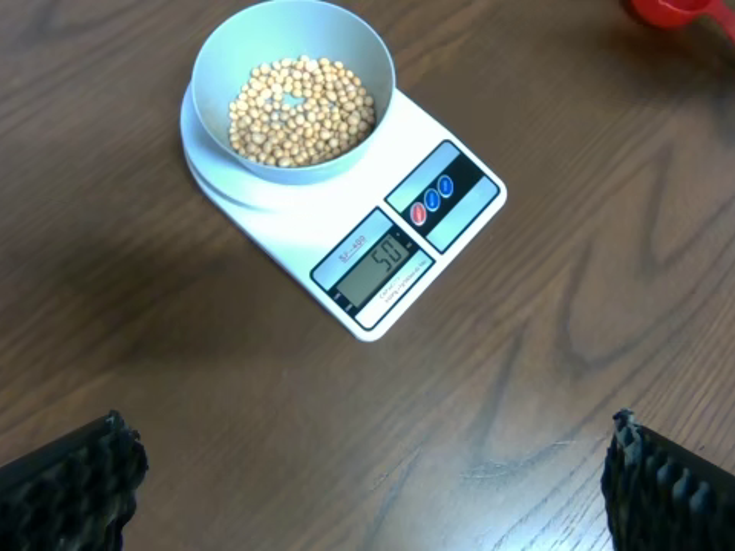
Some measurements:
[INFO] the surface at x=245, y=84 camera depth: 13.3 in
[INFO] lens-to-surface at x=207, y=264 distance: 13.8 in
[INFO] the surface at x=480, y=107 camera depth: 15.5 in
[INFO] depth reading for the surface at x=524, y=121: 15.4 in
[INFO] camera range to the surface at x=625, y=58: 16.3 in
